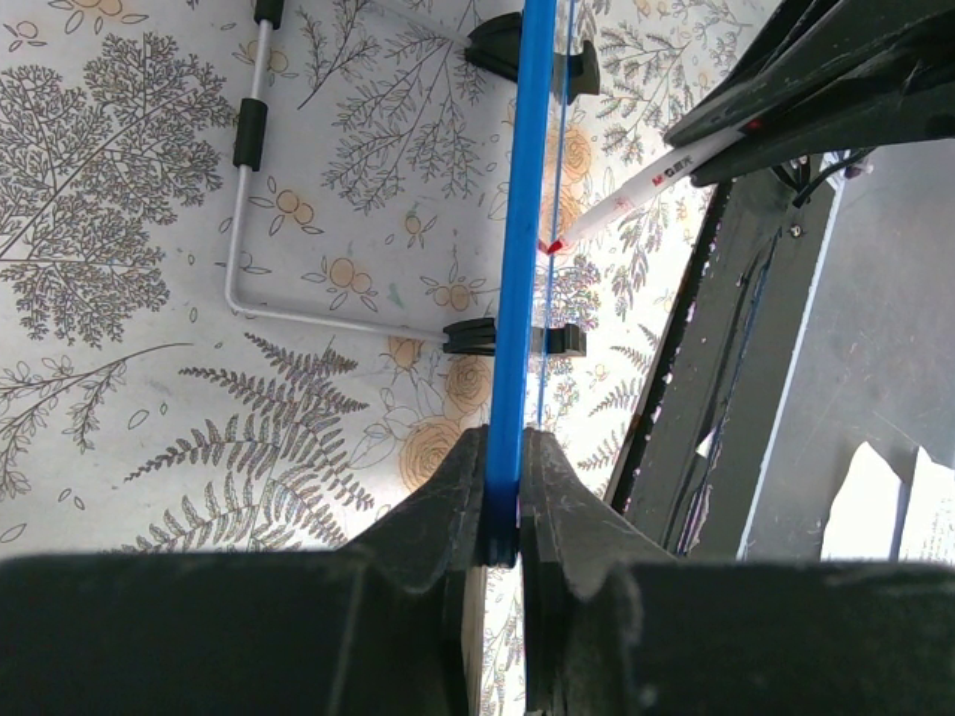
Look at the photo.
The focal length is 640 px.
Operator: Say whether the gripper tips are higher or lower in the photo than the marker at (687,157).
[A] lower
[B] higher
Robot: [A] lower
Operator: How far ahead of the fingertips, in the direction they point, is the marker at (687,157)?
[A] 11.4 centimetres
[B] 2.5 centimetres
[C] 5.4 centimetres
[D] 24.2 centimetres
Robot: [A] 11.4 centimetres
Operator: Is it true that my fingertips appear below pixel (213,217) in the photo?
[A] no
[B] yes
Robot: [B] yes
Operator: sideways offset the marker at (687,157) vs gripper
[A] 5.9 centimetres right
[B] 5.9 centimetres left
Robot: [A] 5.9 centimetres right
